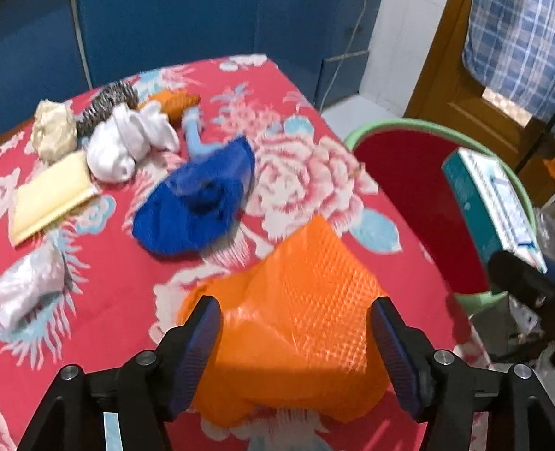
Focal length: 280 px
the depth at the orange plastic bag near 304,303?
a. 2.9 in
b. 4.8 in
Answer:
b. 4.8 in
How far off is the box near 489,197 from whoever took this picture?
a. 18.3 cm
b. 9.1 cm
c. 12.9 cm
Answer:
c. 12.9 cm
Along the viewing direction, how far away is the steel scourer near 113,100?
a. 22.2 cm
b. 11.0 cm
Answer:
a. 22.2 cm
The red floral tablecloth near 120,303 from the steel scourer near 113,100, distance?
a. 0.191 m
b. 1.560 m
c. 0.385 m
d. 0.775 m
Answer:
a. 0.191 m
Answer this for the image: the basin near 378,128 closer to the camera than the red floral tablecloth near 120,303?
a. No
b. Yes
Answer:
a. No
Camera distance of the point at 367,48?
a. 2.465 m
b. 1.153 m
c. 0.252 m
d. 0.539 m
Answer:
b. 1.153 m
